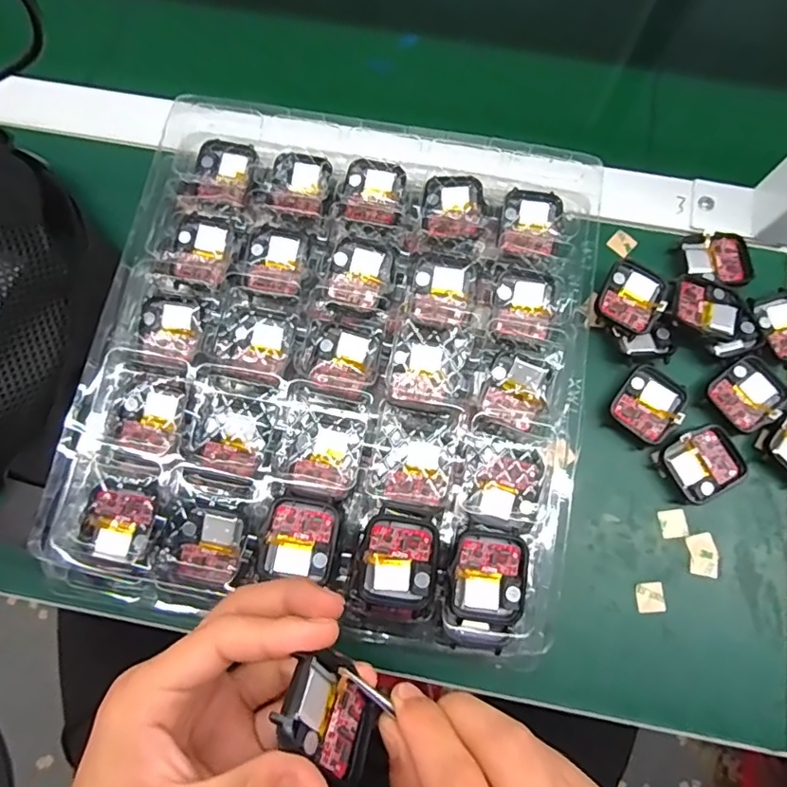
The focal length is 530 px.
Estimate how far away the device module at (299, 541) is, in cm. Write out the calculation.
Edges: (299, 499), (288, 576)
Actual size ≈ 4.0 cm
Apparent size = √((299 − 288)² + (576 − 499)²) = 78 px
Depth = focal length × actual size ÷ apparent size = 530 × 4.0 ÷ 78 = 27.2 cm
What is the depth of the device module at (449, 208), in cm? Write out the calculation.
Edges: (453, 176), (453, 239)
Actual size ≈ 3.9 cm
Apparent size = 239 − 176 = 63 px
Depth = focal length × actual size ÷ apparent size = 530 × 3.9 ÷ 63 = 32.8 cm
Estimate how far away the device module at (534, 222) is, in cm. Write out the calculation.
Edges: (537, 191), (526, 257)
Actual size ≈ 4.0 cm
Apparent size = √((537 − 526)² + (257 − 191)²) = 67 px
Depth = focal length × actual size ÷ apparent size = 530 × 4.0 ÷ 67 = 31.6 cm
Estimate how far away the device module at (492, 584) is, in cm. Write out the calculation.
Edges: (487, 530), (487, 624)
Actual size ≈ 4.7 cm
Apparent size = 624 − 530 = 94 px
Depth = focal length × actual size ÷ apparent size = 530 × 4.7 ÷ 94 = 26.5 cm
